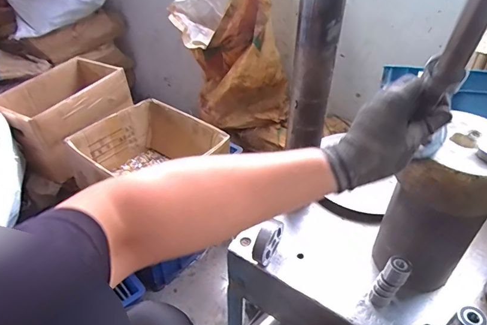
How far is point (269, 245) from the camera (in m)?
0.631
